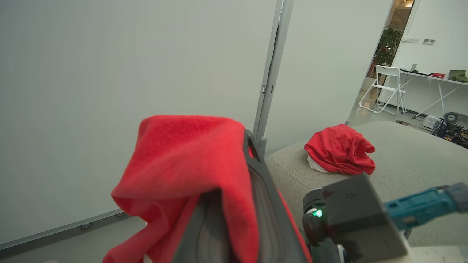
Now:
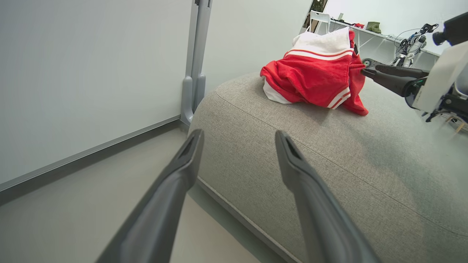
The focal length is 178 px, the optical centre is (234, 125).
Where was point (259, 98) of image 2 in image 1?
[303, 166]
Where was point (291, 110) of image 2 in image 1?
[327, 179]
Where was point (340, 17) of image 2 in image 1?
[414, 68]
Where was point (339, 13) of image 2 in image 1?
[412, 64]
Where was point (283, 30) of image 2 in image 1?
[339, 96]
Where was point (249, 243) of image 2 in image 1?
out of view
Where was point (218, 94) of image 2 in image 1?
[274, 160]
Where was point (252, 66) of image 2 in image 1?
[309, 128]
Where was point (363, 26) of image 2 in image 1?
[444, 75]
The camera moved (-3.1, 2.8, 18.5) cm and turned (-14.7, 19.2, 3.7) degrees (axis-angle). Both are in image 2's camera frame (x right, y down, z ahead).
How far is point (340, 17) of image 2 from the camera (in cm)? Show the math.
Match in image 1: (414, 68)
Lens distortion: too large to triangulate
Depth ≈ 321.6 cm
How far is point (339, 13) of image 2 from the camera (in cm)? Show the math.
Match in image 1: (412, 64)
Lens distortion: too large to triangulate
Depth ≈ 321.8 cm
